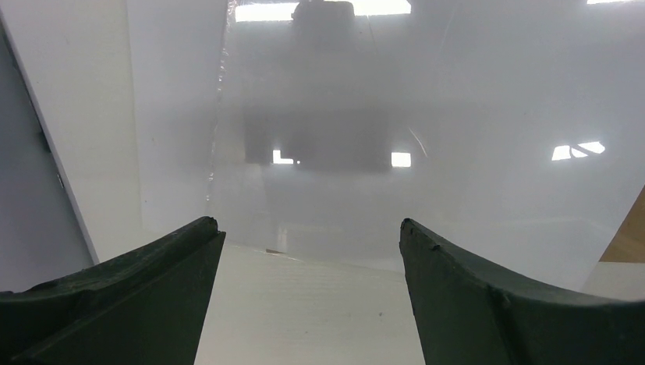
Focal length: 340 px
Operator: At what distance from the camera does the point at (356,307) appear in inches? Roughly is fine. Return JSON.
Robot: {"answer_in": 10}
Operator: Depth reading at the point at (196,129) in inches? Roughly is fine. Return JSON.
Robot: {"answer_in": 8}
Operator: Quick one: depth of the point at (473,15) in inches? Roughly is fine. Return JSON.
Robot: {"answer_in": 7}
